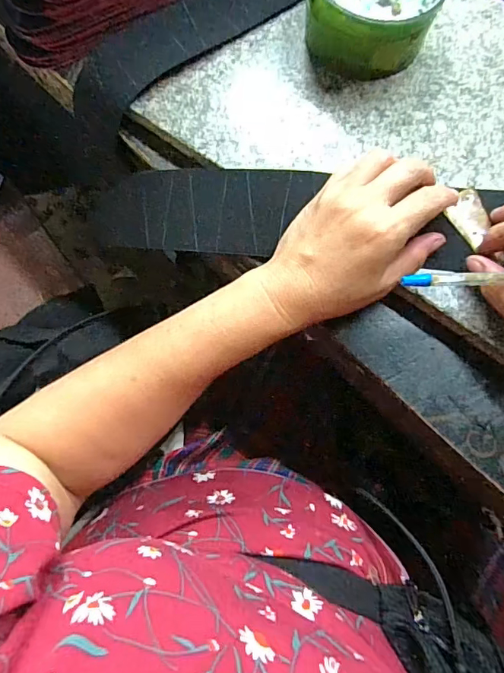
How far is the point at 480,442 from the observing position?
0.314 metres

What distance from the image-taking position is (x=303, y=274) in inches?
11.68

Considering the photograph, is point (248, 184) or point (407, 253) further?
point (248, 184)

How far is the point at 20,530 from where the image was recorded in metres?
0.235

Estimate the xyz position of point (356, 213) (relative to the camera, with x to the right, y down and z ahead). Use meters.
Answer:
(0.066, -0.078, 0.284)

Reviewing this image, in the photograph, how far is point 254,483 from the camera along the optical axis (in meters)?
0.394

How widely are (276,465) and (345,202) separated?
0.248 metres

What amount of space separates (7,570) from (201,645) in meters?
0.092

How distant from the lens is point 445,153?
0.343m

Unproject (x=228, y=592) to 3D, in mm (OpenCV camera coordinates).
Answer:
(-13, 134, 254)

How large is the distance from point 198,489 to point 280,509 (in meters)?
0.071

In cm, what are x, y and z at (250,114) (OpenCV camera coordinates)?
(-0.1, -18.1, 35.8)

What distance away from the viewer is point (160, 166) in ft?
1.219

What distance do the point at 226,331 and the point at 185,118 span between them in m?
0.188

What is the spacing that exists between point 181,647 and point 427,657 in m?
0.195

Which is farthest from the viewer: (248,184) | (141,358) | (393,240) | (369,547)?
(369,547)

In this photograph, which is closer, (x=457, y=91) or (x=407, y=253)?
(x=407, y=253)

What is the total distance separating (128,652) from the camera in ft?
0.657

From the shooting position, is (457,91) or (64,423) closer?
(64,423)

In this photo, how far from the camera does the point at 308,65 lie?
36.5 centimetres

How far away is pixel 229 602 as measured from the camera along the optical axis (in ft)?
0.808

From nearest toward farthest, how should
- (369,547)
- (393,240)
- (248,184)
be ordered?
(393,240), (248,184), (369,547)

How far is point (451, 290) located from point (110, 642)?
0.280 metres
